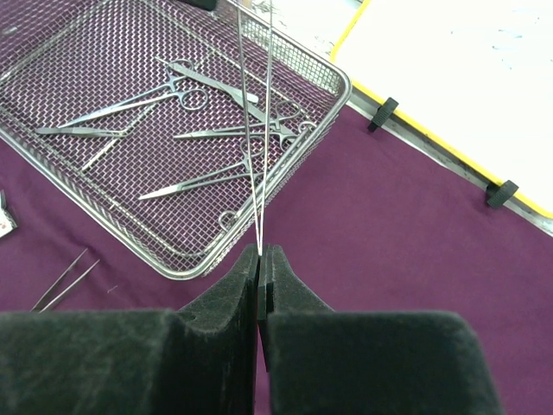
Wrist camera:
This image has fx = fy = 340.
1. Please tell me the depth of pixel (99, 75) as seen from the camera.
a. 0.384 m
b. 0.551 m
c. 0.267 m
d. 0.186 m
a
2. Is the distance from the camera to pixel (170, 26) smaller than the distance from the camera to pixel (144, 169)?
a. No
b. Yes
a
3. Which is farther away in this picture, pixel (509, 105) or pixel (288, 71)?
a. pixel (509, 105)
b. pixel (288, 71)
b
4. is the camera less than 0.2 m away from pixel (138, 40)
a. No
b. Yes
a
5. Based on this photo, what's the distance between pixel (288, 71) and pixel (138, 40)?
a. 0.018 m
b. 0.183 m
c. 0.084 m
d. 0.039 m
b
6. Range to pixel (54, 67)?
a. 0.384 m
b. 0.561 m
a
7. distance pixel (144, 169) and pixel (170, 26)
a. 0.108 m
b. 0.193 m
b
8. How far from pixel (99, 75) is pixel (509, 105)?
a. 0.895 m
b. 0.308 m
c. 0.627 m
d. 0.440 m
d
